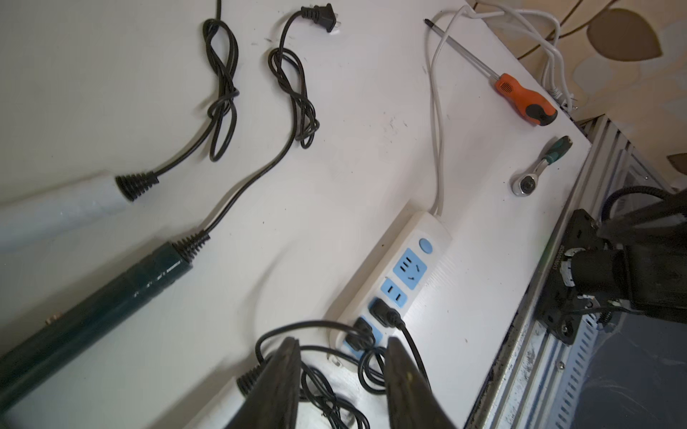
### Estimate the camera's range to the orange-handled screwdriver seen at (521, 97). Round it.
38cm

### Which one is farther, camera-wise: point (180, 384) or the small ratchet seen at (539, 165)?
The small ratchet seen at (539, 165)

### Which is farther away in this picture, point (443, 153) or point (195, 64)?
Point (443, 153)

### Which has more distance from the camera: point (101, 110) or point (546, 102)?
Point (546, 102)

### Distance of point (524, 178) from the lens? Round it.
37cm

